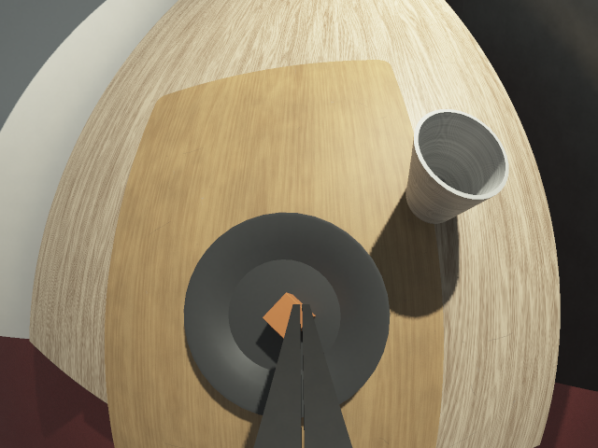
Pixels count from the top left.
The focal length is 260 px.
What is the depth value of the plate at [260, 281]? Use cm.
21.1 cm or so.

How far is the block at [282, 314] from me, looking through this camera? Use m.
0.174 m, roughly.

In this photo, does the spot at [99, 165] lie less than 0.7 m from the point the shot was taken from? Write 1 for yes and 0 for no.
1

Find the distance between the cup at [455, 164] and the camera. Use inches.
Around 7.5 in.

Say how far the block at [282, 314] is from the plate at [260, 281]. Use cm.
Somewhere around 4.5 cm.

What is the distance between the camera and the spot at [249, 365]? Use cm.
The camera is 18.7 cm from the spot at [249, 365].

